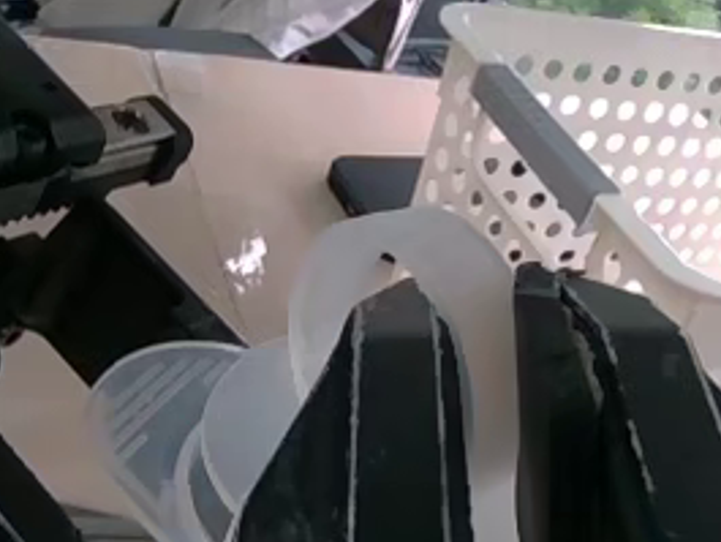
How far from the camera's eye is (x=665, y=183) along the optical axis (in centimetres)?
46.5

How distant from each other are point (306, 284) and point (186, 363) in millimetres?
36

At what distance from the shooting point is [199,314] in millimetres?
178

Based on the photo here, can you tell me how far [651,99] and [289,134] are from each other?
0.590ft

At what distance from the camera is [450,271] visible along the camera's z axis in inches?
3.75

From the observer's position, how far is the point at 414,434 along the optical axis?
0.07 metres

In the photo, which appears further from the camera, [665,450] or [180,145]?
[180,145]

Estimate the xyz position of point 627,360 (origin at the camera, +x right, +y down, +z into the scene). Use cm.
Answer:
(1.9, 0.6, 7.7)

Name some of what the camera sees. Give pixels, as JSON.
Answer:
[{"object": "plunger ring", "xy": [344, 279]}]

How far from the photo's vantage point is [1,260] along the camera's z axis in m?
0.17

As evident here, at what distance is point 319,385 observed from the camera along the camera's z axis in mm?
77

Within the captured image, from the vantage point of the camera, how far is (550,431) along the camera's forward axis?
0.07m

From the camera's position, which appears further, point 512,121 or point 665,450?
point 512,121

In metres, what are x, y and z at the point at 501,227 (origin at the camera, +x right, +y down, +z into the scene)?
(0.048, -0.014, 0.360)

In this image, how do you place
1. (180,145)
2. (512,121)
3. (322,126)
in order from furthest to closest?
(322,126)
(512,121)
(180,145)

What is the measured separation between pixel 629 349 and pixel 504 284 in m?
0.02

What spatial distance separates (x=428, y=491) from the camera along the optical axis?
0.07 metres

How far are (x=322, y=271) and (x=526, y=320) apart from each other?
0.03m
